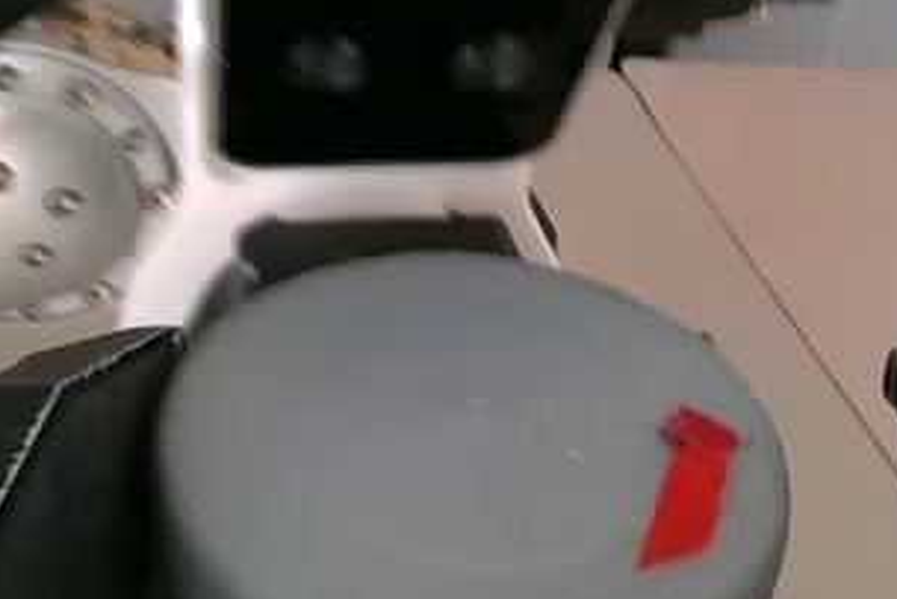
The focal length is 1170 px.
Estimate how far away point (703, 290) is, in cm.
51.9
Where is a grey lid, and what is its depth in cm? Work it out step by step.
Pixel: (417, 455)
Opposite edges: (169, 511), (786, 511)
Size in the image = 786 − 169 = 617 px
Real size ≈ 4.3 cm
Depth = focal length × real size / size in the image = 1170 × 4.3 / 617 = 8.2 cm
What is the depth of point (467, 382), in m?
0.090
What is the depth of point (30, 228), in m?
0.202
